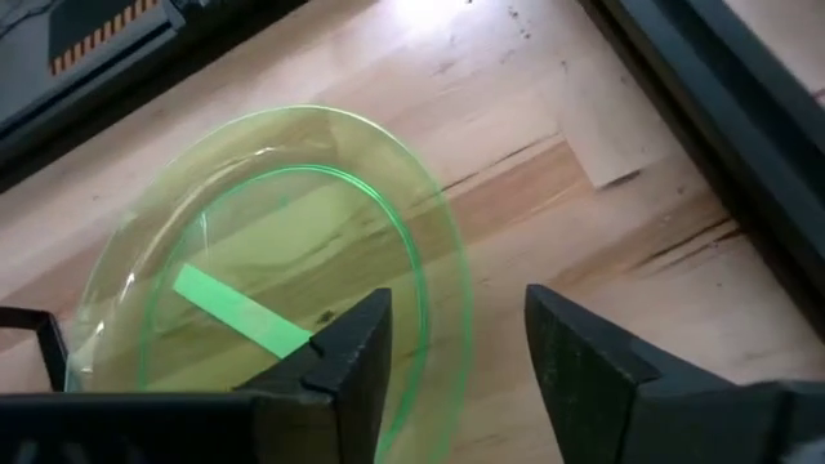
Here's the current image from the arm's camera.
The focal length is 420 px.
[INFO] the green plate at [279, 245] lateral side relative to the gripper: Left.
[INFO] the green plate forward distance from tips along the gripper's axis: 0.05 metres.
